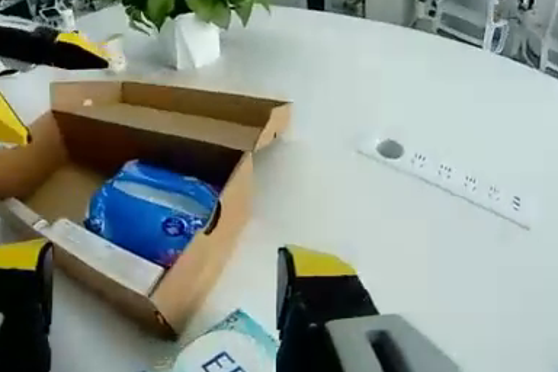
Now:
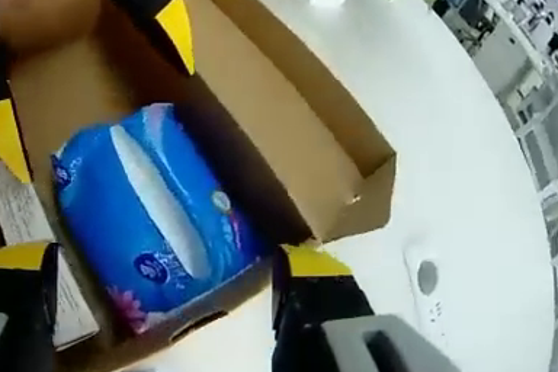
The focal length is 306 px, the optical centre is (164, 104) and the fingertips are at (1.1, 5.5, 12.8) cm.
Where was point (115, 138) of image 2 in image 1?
[115, 185]
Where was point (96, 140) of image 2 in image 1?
[105, 192]
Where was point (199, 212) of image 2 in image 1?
[182, 187]
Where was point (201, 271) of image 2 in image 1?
[200, 210]
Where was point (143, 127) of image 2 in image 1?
[126, 173]
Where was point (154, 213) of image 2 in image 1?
[159, 201]
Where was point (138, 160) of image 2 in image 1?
[134, 186]
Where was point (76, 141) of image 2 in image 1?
[94, 199]
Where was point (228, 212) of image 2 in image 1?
[197, 180]
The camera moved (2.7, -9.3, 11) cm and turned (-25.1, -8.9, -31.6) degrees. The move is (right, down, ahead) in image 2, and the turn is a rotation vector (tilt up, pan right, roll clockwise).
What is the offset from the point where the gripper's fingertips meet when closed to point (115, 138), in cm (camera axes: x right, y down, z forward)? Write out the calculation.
In image 1: (115, 185)
Lens distortion: small
Without the rotation = (115, 185) rotated by (25.1, 8.9, 31.6) degrees = (163, 31)
Shift in y = 31 − 138 = -107 px
Pixels from centre = 31 − 104 = -73 px
Depth = (focal length × move down − pixels from centre × move ahead) / shift = (306 × (-9.3) − (-73) × 11) / (-107) = (-2845.8 − (-803)) / (-107) = -2042.8 / (-107) = 19.1 cm
Right of the camera = (x − centre x) × depth / focal length = (115 − 164) × 19.1 / 306 = -3.1 cm
Down from the camera = (y − centre y) × depth / focal length = (138 − 104) × 19.1 / 306 = 2.1 cm
From the fingertips = (right, down, depth) − fingertips = (-3.1, 2.1, 19.1) − (1.1, 5.5, 12.8) = (-4.2, -3.4, 6.3) cm
Between the fingers? no
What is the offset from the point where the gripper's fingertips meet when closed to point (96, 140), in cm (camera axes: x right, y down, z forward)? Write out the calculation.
In image 1: (105, 192)
Lens distortion: small
Without the rotation = (105, 192) rotated by (25.1, 8.9, 31.6) degrees = (152, 31)
Shift in y = 31 − 140 = -109 px
Pixels from centre = 31 − 104 = -73 px
Depth = (focal length × move down − pixels from centre × move ahead) / shift = (306 × (-9.3) − (-73) × 11) / (-109) = (-2845.8 − (-803)) / (-109) = -2042.8 / (-109) = 18.7 cm
Right of the camera = (x − centre x) × depth / focal length = (96 − 164) × 18.7 / 306 = -4.2 cm
Down from the camera = (y − centre y) × depth / focal length = (140 − 104) × 18.7 / 306 = 2.2 cm
From the fingertips = (right, down, depth) − fingertips = (-4.2, 2.2, 18.7) − (1.1, 5.5, 12.8) = (-5.3, -3.3, 5.9) cm
Between the fingers? no
